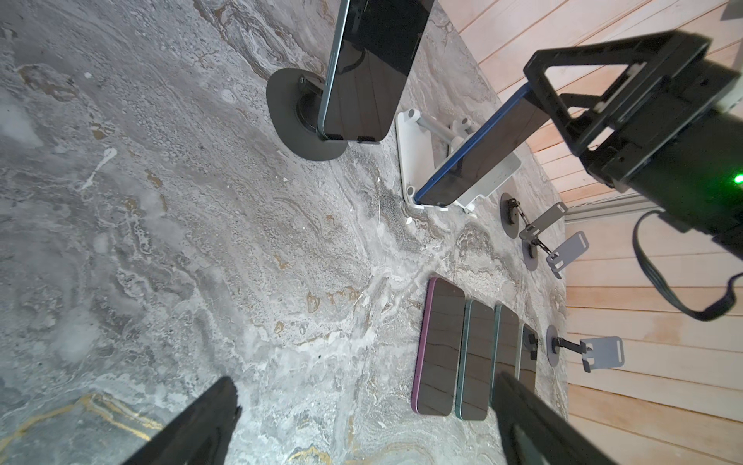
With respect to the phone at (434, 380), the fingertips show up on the left side of the frame.
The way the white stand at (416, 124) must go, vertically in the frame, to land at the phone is down.
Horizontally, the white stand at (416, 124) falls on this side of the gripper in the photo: right
